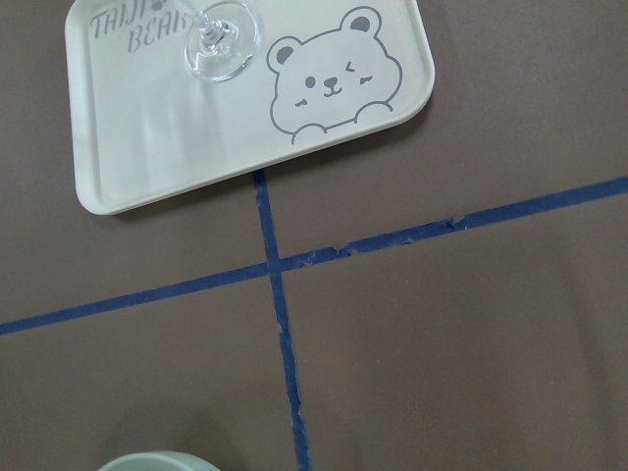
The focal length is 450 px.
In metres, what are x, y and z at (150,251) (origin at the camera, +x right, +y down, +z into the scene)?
(-0.136, 0.015, 0.375)

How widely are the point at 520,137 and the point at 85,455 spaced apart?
16.02 inches

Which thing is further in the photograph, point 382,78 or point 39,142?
point 39,142

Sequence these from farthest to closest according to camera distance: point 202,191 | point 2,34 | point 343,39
point 2,34 > point 202,191 > point 343,39

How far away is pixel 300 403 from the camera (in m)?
0.315

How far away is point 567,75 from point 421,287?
0.166 metres

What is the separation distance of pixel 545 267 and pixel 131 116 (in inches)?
13.77

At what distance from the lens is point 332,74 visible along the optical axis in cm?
34.4

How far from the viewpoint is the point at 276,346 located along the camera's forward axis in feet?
1.074

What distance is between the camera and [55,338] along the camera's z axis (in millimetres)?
394

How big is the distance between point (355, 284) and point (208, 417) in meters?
0.149

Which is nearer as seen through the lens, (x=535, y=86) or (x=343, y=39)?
(x=535, y=86)

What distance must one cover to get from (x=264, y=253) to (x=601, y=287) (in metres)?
0.221

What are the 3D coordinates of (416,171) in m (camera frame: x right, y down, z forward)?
(0.070, -0.043, 0.314)

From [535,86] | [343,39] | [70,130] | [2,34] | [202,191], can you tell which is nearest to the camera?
[535,86]

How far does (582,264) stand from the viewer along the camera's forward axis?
27.3 centimetres

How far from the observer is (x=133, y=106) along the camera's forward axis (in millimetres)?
402

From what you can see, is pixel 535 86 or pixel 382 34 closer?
pixel 535 86

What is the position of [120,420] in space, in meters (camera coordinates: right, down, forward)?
(-0.155, 0.148, 0.360)

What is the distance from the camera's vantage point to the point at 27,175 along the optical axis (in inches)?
17.09

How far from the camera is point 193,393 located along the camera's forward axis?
1.125ft

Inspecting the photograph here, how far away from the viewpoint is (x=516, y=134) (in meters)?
0.296

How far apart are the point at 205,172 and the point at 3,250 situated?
8.95 inches
